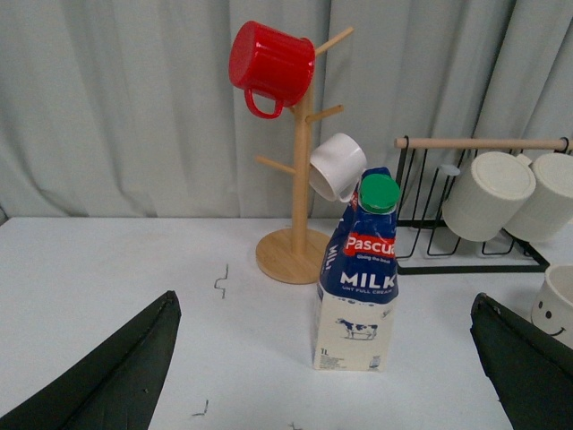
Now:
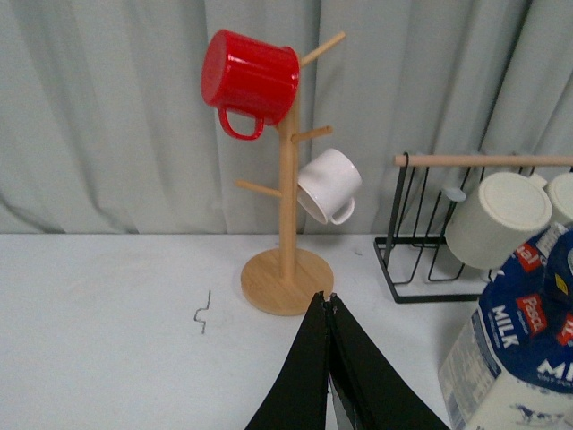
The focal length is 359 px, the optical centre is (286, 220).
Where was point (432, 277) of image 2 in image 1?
[431, 252]
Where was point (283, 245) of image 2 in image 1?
[295, 221]
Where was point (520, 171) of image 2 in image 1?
[509, 152]
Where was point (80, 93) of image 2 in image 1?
[113, 83]
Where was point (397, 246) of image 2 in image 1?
[398, 228]
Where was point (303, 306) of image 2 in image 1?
[314, 275]
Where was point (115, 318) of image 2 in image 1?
[142, 286]
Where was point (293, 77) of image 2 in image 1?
[309, 64]
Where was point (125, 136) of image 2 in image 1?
[153, 122]
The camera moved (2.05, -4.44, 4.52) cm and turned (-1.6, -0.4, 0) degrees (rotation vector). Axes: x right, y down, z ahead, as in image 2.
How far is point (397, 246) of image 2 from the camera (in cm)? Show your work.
Match in image 1: (398, 228)
Lens distortion: small
Corrected for the turn = (398, 228) rotated by (1.6, 0.4, 0) degrees = (401, 218)
Shift in y = 218 - 246 = -28 px
Pixels from centre = 218 - 220 = -2 px
Depth = (focal length * move down - pixels from centre * move ahead) / shift = (359 * (-4.44) - (-2) * 4.52) / (-28) = (-1593.96 - (-9.04)) / (-28) = -1584.92 / (-28) = 56.6 cm
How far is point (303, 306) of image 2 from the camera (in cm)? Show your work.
Match in image 1: (314, 275)
Lens distortion: small
Corrected for the turn = (314, 275) rotated by (1.6, 0.4, 0) degrees = (316, 265)
Shift in y = 265 - 306 = -41 px
Pixels from centre = 265 - 220 = 45 px
Depth = (focal length * move down - pixels from centre * move ahead) / shift = (359 * (-4.44) - 45 * 4.52) / (-41) = (-1593.96 - 203.4) / (-41) = -1797.36 / (-41) = 43.8 cm
